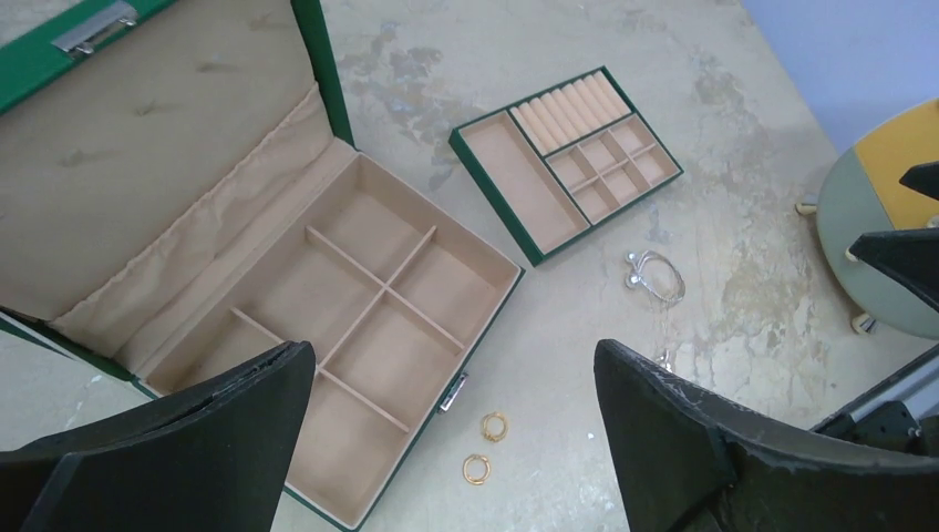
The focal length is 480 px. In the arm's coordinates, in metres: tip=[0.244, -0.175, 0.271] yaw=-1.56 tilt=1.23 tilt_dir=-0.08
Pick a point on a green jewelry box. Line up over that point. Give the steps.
Green jewelry box: at (565, 157)
Going straight down, the gripper lands at: (385, 416)
Offset right in the image ≈ 0.172 m
Offset up in the image ≈ 0.273 m
Image right, in the arm's axes = (cos(yaw), sin(yaw)) = (cos(-1.56), sin(-1.56)) = (0.011, -1.000)
Image up, in the arm's axes = (-sin(yaw), cos(yaw)) = (1.000, 0.011)
Move = offset right × image right + offset up × image up = 0.172 × (0.011, -1.000) + 0.273 × (1.000, 0.011) = (0.275, -0.169) m
Target = tip + move = (0.244, -0.175) + (0.275, -0.169) = (0.519, -0.344) m
Length of the move = √(0.275² + (-0.169)²) = 0.323 m
Lined up before the move (within 0.02 m)? 0.323 ≥ 0.02, so no
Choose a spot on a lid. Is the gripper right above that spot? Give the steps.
Lid: at (129, 128)
Going straight down, the gripper lands at: (385, 416)
Offset right in the image ≈ -0.144 m
Offset up in the image ≈ 0.115 m
Image right, in the arm's axes = (cos(yaw), sin(yaw)) = (cos(-1.56), sin(-1.56)) = (0.011, -1.000)
Image up, in the arm's axes = (-sin(yaw), cos(yaw)) = (1.000, 0.011)
Move = offset right × image right + offset up × image up = -0.144 × (0.011, -1.000) + 0.115 × (1.000, 0.011) = (0.113, 0.145) m
Target = tip + move = (0.244, -0.175) + (0.113, 0.145) = (0.357, -0.030) m
Length of the move = √(0.113² + 0.145²) = 0.184 m
Lined up (within 0.02 m)? 0.184 ≥ 0.02, so no
